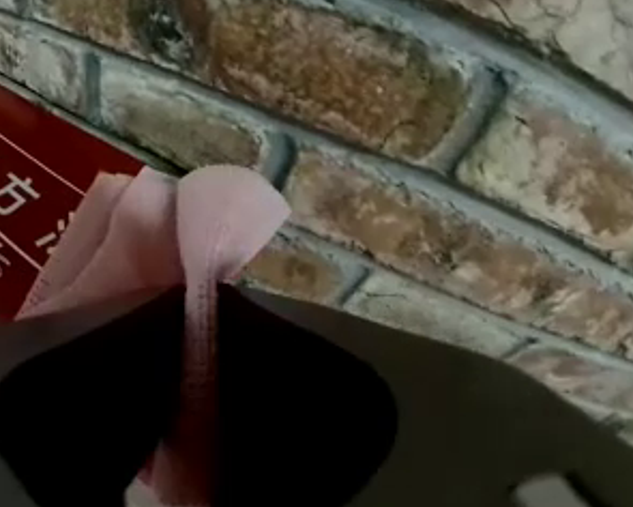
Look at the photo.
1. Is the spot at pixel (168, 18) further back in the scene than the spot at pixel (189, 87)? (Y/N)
N.
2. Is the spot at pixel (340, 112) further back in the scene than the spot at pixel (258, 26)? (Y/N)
Y.
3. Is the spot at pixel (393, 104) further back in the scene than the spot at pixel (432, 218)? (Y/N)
N.
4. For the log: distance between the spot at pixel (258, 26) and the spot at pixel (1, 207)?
It's about 13.4 cm.
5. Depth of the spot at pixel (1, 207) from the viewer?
Somewhere near 9.5 cm.
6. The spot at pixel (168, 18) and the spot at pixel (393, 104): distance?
I'd say 10.0 cm.
